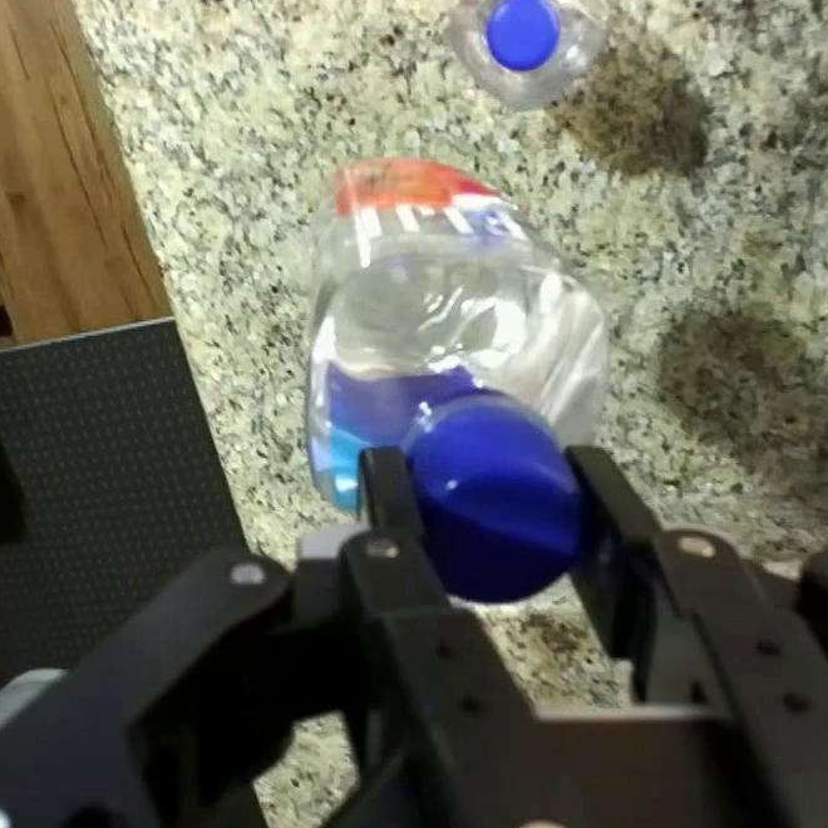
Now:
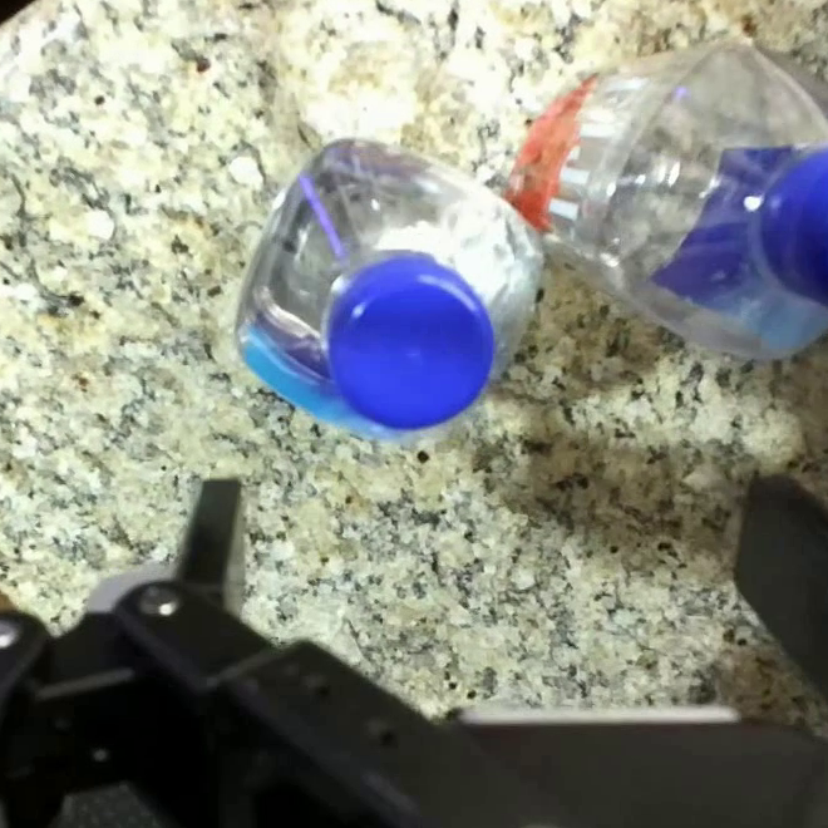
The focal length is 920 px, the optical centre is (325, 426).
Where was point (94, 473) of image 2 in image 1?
[200, 111]
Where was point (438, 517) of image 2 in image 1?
hidden
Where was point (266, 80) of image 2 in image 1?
out of view
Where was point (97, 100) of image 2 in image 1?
out of view
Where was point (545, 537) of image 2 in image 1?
hidden
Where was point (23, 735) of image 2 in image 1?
on the gripper
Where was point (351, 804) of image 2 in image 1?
on the gripper
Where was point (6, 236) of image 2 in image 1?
out of view
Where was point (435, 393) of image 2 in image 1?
moved
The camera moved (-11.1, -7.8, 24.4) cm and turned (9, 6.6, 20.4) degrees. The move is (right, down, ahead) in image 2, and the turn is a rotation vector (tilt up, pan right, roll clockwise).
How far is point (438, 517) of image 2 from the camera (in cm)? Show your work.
Same point in image 1: hidden, so can't triangulate
Depth ≈ 36.4 cm
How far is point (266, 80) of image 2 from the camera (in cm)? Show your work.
Same point in image 1: out of view, so can't triangulate
Depth ≈ 31.3 cm
